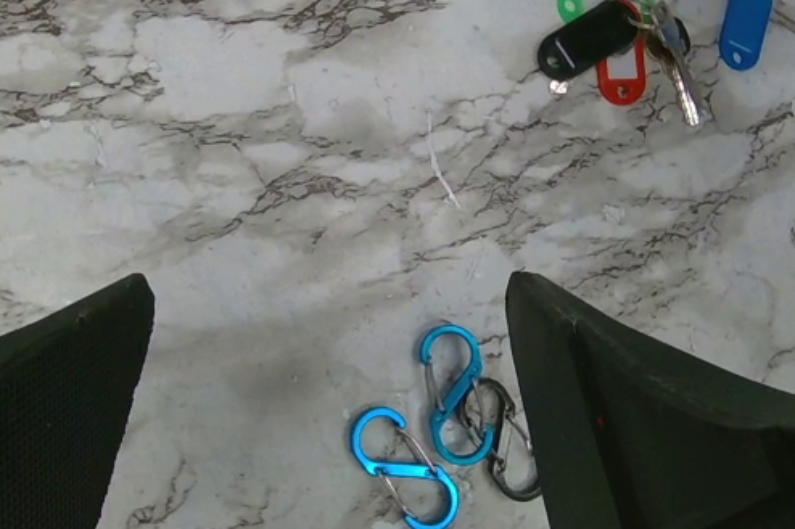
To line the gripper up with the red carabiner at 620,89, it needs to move 12.6 cm right.
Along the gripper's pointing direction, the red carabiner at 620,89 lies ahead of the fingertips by 14.1 cm.
